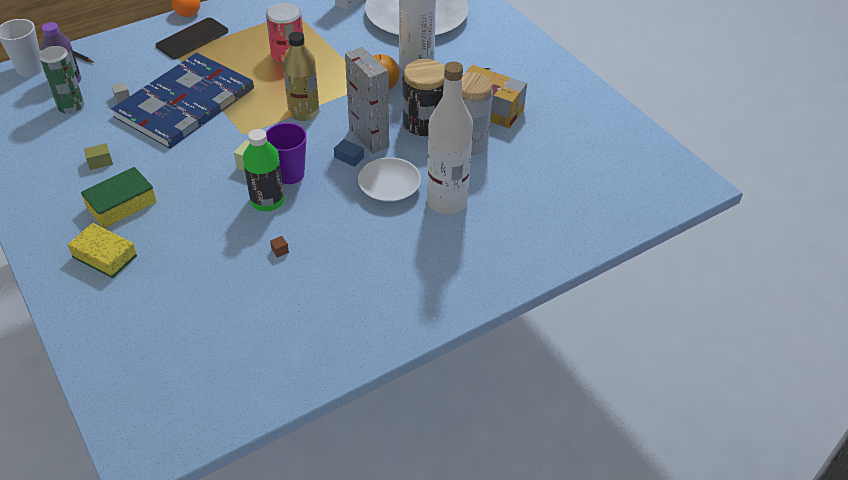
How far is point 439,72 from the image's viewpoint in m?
1.72

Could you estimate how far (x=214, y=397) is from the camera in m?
1.37

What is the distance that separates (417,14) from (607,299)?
99.1cm

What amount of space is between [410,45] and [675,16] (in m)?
1.79

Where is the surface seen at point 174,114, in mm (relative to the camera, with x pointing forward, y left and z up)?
(1795, 498, 250)

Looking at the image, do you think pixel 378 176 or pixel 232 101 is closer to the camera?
pixel 378 176

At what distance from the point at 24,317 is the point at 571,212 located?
58.93 inches

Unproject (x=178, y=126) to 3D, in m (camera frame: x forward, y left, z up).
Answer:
(1.771, 0.483, 0.223)

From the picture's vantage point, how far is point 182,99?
182.8 centimetres

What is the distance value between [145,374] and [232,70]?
29.66 inches

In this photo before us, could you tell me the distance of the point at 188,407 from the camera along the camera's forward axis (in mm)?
1361

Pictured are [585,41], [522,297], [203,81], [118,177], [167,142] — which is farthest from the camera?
[585,41]

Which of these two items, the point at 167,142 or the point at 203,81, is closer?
the point at 167,142

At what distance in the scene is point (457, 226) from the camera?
1.63 m

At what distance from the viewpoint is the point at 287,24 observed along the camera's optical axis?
6.144 feet

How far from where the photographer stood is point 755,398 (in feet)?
7.24

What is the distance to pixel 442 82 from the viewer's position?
1714 mm

